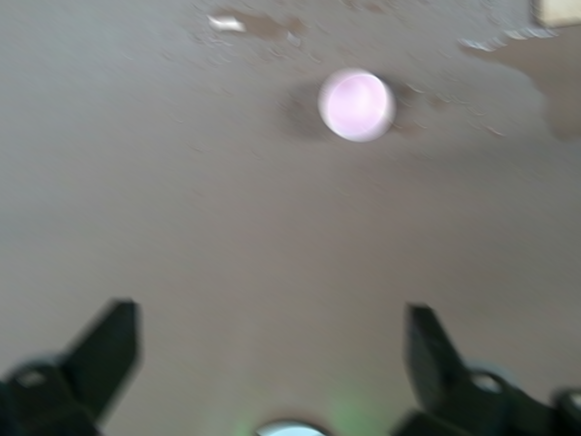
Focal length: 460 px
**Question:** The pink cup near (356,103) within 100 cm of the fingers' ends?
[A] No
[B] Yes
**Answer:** [B]

